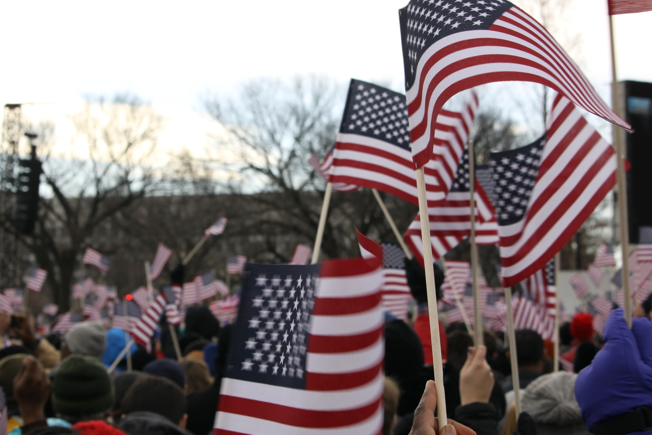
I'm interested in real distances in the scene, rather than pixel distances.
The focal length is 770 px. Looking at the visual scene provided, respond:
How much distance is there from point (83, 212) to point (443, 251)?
45.9m

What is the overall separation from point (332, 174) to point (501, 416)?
1.65 metres

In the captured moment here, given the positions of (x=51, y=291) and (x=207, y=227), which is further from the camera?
(x=51, y=291)

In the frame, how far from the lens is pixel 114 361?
8.82 m

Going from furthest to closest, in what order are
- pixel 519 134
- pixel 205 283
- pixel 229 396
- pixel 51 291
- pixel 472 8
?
pixel 51 291 → pixel 519 134 → pixel 205 283 → pixel 472 8 → pixel 229 396

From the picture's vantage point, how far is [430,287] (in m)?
1.71

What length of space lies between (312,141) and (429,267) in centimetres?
3494

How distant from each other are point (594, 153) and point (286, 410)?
2326mm

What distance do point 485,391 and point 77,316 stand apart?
16.3m

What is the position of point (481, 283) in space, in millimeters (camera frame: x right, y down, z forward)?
(2903, 1229, 14367)

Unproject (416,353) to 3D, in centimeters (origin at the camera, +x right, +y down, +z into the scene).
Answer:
(48, 73, 411)

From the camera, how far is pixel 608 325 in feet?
7.67

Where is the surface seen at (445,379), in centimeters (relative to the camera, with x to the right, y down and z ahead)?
(64, 87, 412)

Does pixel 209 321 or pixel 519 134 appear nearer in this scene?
pixel 209 321

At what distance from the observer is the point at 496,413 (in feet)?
10.1

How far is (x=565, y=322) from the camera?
11.9m

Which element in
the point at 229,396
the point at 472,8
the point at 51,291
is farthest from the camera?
the point at 51,291

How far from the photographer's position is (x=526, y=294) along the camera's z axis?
12.8 m

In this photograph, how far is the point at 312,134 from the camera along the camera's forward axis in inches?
1441

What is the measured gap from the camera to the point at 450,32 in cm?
242

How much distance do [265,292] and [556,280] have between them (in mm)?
2964

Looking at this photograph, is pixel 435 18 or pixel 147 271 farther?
pixel 147 271

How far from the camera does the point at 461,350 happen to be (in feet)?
18.3
